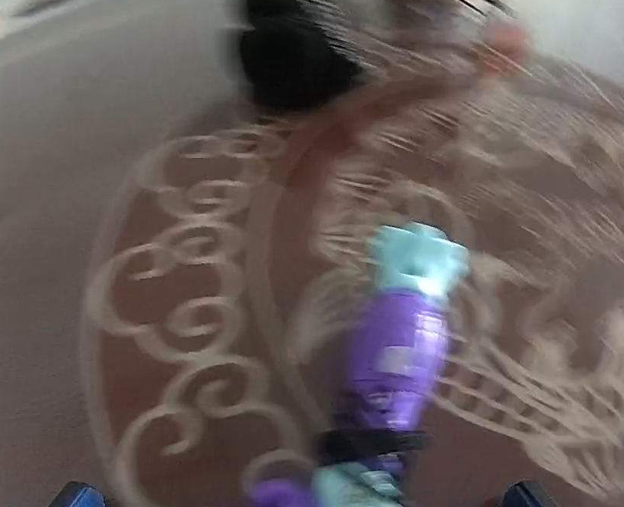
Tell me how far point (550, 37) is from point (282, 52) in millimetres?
232

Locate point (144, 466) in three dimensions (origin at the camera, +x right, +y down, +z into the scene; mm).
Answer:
(-45, 55, 109)

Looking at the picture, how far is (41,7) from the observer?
73.36 inches

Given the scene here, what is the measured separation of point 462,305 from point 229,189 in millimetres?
92

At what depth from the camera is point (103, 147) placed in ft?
0.64

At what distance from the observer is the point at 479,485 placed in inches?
4.23

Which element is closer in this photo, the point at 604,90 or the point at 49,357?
the point at 49,357

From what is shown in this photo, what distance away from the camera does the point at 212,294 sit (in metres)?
0.14

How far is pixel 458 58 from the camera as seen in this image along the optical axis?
0.824 feet

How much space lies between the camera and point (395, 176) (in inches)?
7.10

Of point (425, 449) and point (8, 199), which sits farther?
point (8, 199)

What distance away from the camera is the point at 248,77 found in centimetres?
18.5

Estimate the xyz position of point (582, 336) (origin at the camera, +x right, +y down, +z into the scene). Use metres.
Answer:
(0.090, 0.023, 0.137)

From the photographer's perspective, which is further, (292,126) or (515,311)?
(292,126)

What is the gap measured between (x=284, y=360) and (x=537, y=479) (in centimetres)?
7.9

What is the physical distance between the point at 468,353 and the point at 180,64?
20.9 centimetres

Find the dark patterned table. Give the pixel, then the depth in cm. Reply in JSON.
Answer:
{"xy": [5, 357], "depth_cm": 12.9}

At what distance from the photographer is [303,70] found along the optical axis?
7.41 inches
